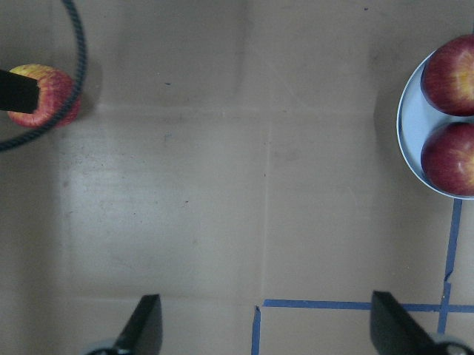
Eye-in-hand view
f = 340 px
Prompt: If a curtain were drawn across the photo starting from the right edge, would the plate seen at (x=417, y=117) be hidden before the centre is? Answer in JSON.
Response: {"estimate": "yes"}

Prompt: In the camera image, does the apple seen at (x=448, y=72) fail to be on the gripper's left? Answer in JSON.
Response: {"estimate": "yes"}

